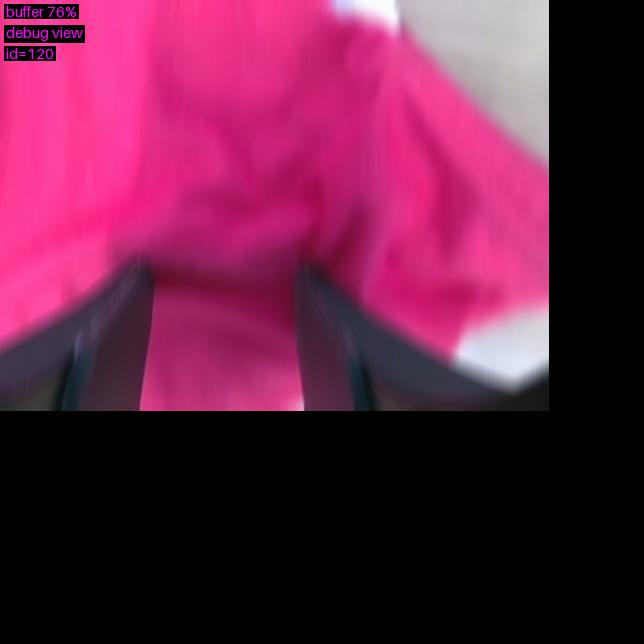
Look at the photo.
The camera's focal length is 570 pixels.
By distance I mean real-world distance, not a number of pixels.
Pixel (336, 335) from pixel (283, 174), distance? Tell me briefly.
The estimated distance from pixel (283, 174) to pixel (336, 335) is 2.4 inches.

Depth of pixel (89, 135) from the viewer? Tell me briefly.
The camera's distance to pixel (89, 135) comes out to 5.9 inches.

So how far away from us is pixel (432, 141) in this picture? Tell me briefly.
Pixel (432, 141) is at a depth of 5.6 inches.

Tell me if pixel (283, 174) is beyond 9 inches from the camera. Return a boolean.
false

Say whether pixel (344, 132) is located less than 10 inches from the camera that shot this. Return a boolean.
true

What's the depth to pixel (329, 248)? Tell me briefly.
Pixel (329, 248) appears at a camera distance of 5.9 inches.

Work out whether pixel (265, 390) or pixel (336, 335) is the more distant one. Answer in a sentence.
Comparing pixel (336, 335) and pixel (265, 390), the more distant object is pixel (265, 390).

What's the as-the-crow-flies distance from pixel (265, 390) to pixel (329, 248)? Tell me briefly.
Between pixel (265, 390) and pixel (329, 248), the distance is 1.8 inches.

